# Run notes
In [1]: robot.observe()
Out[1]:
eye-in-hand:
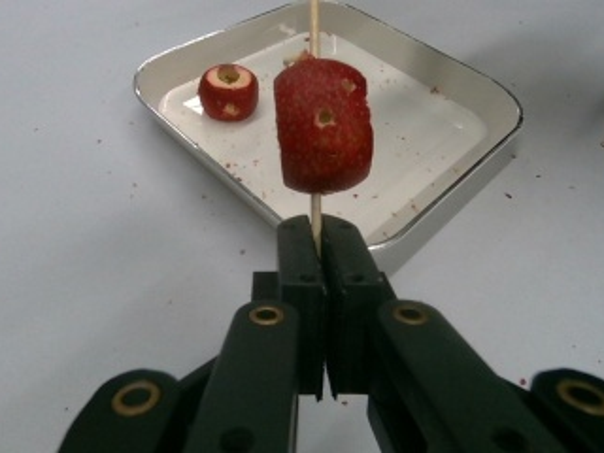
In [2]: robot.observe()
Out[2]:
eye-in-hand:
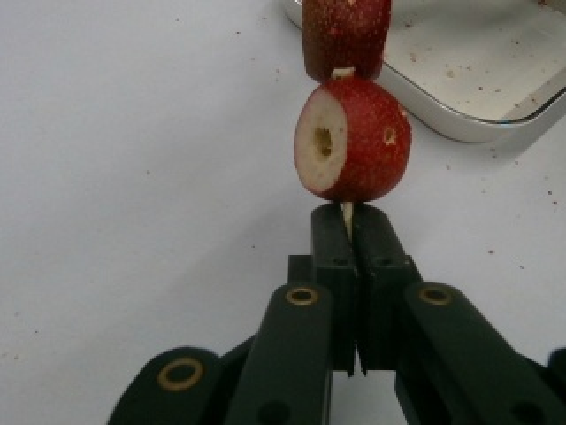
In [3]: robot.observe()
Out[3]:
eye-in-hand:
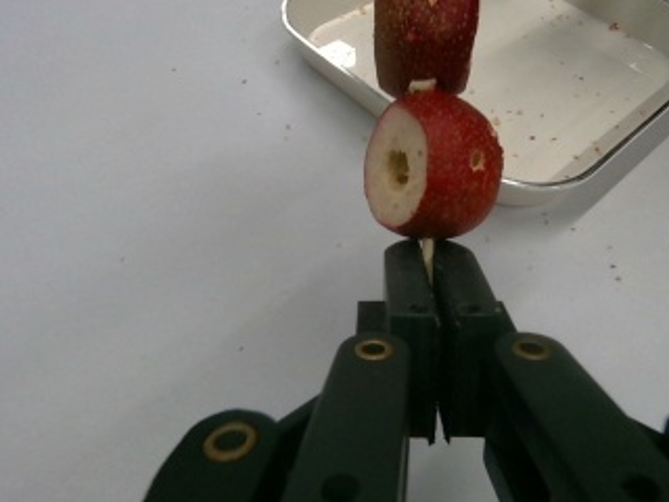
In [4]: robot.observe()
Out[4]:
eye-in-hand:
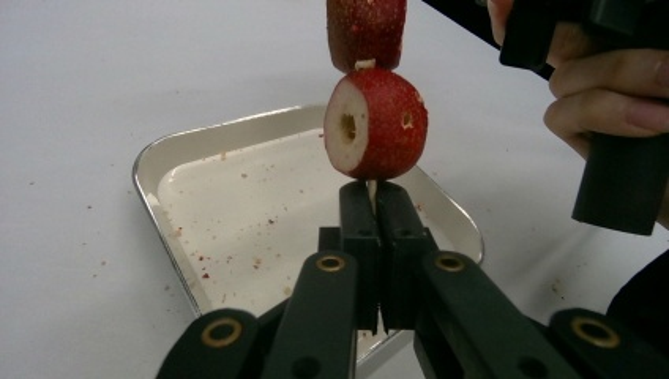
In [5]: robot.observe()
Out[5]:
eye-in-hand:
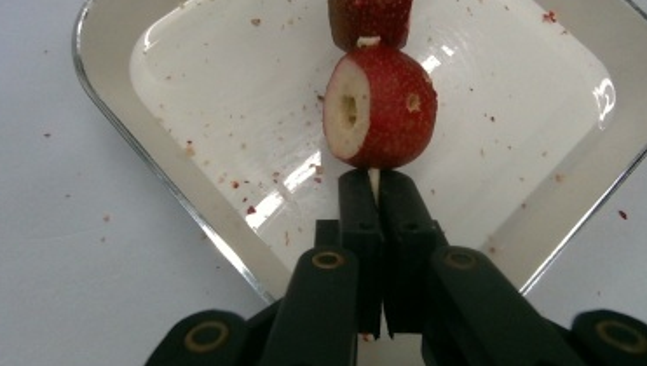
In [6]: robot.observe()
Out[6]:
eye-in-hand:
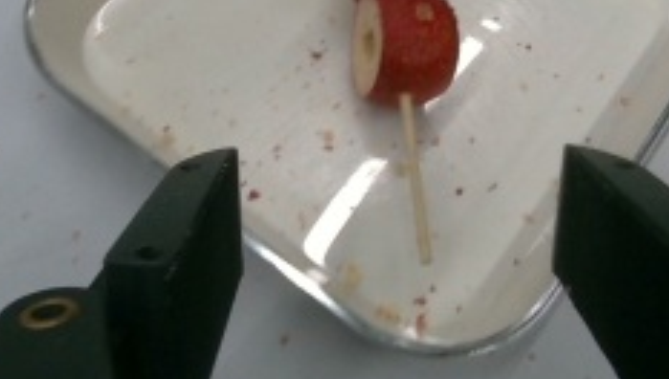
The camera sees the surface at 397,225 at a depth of 15.3 cm.
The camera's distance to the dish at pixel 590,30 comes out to 17.4 cm.
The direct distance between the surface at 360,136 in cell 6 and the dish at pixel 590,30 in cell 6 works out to 7.4 cm.
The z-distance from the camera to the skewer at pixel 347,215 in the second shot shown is 9.0 cm.
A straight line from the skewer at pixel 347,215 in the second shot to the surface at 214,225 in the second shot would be 6.0 cm long.
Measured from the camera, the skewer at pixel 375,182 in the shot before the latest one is 9.3 cm away.
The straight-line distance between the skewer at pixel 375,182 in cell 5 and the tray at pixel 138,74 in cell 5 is 8.9 cm.
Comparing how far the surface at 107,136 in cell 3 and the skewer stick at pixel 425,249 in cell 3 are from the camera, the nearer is the skewer stick at pixel 425,249 in cell 3.
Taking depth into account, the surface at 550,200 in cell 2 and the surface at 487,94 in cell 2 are 5.9 cm apart.
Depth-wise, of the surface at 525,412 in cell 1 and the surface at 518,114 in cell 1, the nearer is the surface at 525,412 in cell 1.
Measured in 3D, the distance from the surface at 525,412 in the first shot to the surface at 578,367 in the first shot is 12.3 cm.
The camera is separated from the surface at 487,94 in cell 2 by 17.4 cm.
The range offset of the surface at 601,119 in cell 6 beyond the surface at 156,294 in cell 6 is 9.5 cm.
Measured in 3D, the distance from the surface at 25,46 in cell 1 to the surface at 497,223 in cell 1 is 27.0 cm.
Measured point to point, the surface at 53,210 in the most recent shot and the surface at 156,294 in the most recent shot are 10.1 cm apart.
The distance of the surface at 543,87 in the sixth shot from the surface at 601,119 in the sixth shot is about 1.7 cm.
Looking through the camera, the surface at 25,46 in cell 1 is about 22.4 cm away.
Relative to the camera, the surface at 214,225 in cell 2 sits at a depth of 13.6 cm.
